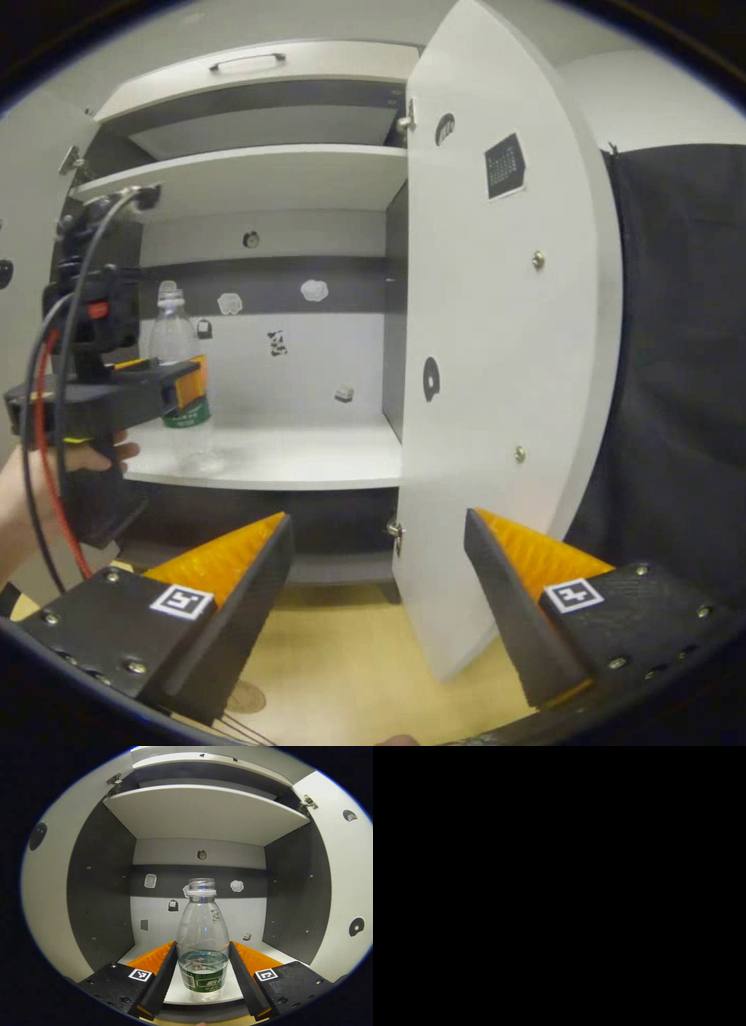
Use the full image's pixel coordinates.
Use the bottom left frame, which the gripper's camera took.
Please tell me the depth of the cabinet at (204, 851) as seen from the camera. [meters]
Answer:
0.397 meters.
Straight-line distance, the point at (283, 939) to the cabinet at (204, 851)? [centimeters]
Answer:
42.2 centimeters.
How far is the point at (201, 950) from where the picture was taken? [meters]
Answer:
0.102 meters.
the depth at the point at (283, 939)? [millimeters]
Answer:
264 millimeters.
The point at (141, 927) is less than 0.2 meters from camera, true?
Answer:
No.
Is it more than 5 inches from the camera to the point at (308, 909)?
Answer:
Yes.
